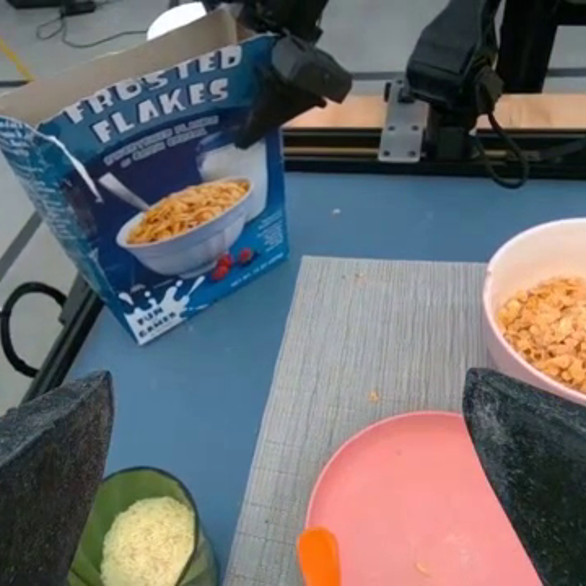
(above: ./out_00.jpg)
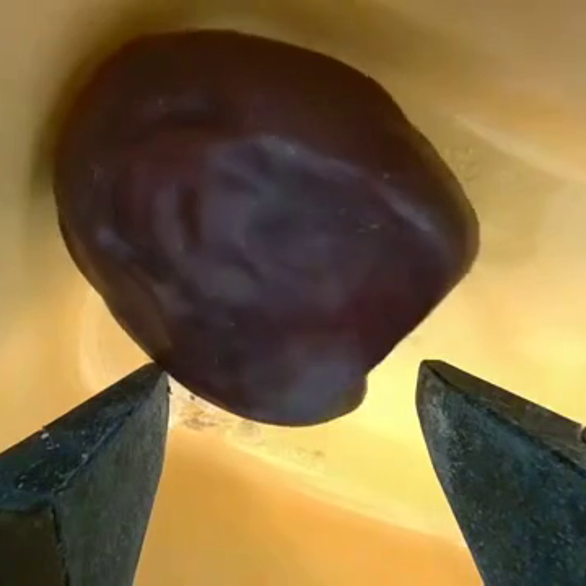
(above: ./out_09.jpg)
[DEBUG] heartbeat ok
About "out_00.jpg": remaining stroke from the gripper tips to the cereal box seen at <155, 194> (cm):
35.7
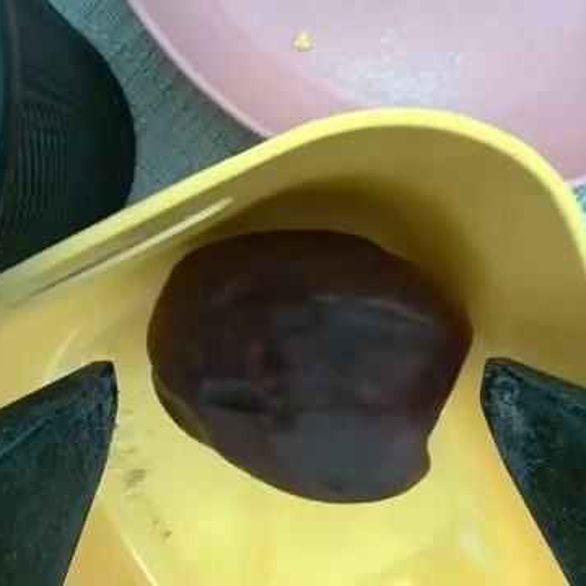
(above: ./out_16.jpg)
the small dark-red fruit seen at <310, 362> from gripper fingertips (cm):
0.6
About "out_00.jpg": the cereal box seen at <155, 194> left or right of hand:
left
